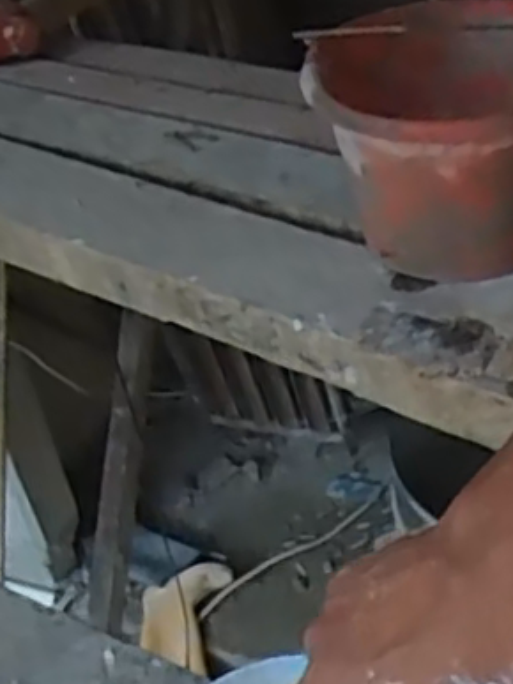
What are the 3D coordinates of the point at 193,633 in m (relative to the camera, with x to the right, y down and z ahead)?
(-0.178, 0.830, 2.809)

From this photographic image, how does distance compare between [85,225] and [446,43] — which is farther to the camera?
[85,225]

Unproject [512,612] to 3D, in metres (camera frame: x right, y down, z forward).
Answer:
(0.081, 0.086, 0.309)

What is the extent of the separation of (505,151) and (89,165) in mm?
522

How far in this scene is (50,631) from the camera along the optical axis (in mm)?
598

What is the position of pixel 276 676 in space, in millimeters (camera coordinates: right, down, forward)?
(10, 171, 501)

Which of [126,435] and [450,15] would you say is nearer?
[450,15]

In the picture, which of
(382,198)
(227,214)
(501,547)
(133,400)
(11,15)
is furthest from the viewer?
(133,400)

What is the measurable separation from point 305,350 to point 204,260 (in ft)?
0.451

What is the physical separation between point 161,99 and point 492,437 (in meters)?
0.642

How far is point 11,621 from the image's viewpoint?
1.987 feet

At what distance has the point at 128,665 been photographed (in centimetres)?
57.7

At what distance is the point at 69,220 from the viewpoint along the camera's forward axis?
38.08 inches

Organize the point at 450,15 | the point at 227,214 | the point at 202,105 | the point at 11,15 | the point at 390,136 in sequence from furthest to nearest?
the point at 11,15, the point at 202,105, the point at 227,214, the point at 450,15, the point at 390,136

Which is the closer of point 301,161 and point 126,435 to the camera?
point 301,161

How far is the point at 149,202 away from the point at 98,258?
4.05 inches

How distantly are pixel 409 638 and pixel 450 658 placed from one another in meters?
0.016

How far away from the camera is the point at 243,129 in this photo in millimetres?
1083

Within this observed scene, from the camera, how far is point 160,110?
1165 millimetres

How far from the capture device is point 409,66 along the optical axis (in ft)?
2.661

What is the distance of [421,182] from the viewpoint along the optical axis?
71.6 centimetres

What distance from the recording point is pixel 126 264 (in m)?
0.893

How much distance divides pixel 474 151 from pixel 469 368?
15.4cm
